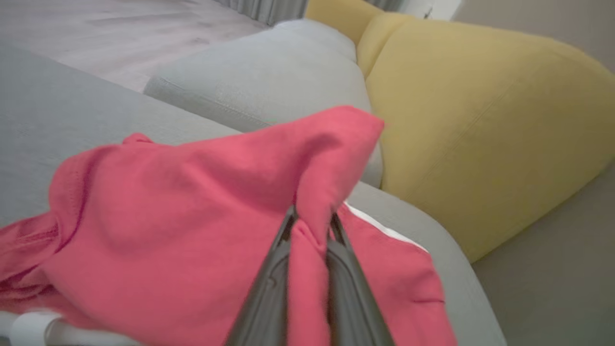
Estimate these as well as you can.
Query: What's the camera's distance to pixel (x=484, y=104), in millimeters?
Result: Close to 393 millimeters.
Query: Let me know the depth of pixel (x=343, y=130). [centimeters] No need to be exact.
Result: 10 centimeters.
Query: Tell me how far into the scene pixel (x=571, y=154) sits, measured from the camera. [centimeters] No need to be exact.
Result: Roughly 39 centimeters.
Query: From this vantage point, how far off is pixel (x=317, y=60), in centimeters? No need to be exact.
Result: Roughly 91 centimeters from the viewpoint.
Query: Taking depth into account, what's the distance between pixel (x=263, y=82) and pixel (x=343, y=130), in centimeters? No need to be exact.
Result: approx 51 centimeters
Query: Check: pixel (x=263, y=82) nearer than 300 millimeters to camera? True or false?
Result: false
